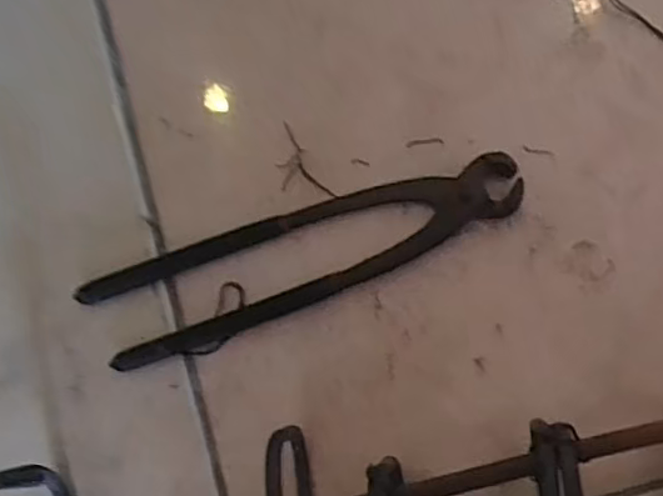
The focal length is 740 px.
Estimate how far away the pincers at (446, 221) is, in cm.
37.0
